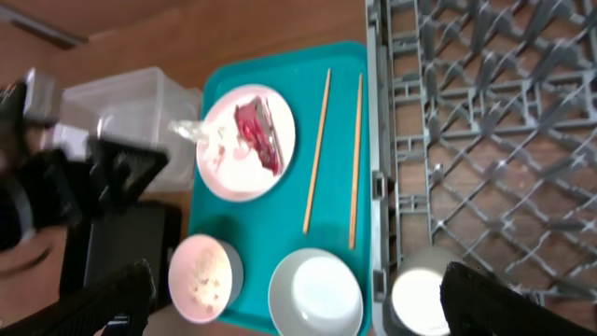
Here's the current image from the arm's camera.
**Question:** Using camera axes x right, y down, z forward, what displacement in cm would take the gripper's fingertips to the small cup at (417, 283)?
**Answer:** (10.2, 6.3, 15.8)

